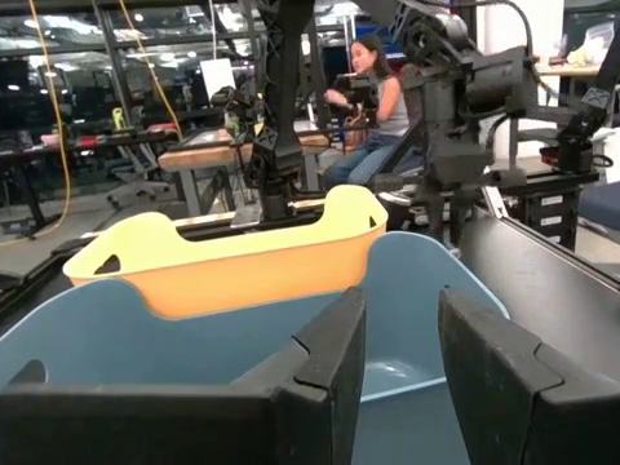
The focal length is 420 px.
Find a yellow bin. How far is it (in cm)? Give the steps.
Position in the image: (227, 273)
Edges: (70, 278), (380, 235)
Span in pixels = √((380 - 70)² + (278 - 235)²) = 313 px
Actual span ≈ 24.4 cm
Depth = focal length · actual span / span in pixels = 420 · 24.4 / 313 = 32.7 cm
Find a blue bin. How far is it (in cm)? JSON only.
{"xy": [98, 341], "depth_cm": 30.5}
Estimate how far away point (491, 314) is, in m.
0.087
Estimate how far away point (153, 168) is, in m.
4.069
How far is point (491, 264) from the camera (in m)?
0.583
